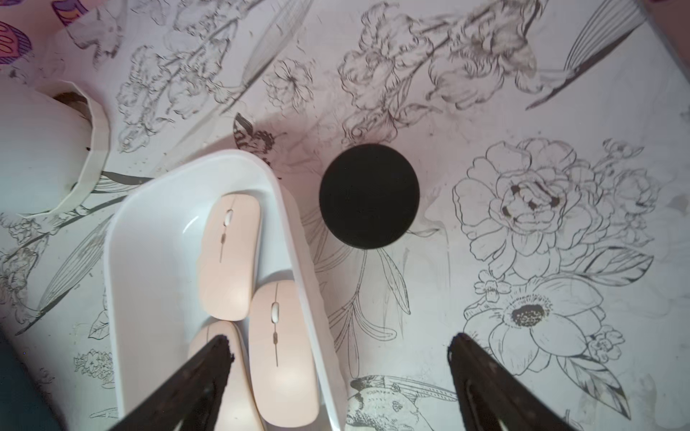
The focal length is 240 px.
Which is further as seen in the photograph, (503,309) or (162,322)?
(162,322)

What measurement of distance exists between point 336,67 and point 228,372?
0.837 ft

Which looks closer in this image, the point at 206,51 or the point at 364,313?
the point at 364,313

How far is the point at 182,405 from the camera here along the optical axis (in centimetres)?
6.8

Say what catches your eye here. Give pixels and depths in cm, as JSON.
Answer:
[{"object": "small black round jar", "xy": [368, 196], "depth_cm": 16.4}]

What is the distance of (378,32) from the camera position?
0.246 meters

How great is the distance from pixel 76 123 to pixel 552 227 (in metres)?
0.502

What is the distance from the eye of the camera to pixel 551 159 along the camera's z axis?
0.198 m

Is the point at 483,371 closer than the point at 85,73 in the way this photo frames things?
Yes

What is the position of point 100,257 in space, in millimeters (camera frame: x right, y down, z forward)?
(-283, 50, 287)

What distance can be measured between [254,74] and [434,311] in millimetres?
290

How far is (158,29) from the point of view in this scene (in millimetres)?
313

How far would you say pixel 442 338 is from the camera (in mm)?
198

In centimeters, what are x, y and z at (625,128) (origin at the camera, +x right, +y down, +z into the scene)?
(22.5, -6.1, 19.0)

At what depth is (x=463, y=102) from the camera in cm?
21.9

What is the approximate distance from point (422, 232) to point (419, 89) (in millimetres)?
125

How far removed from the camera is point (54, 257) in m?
0.304

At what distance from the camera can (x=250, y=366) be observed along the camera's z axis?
0.712ft
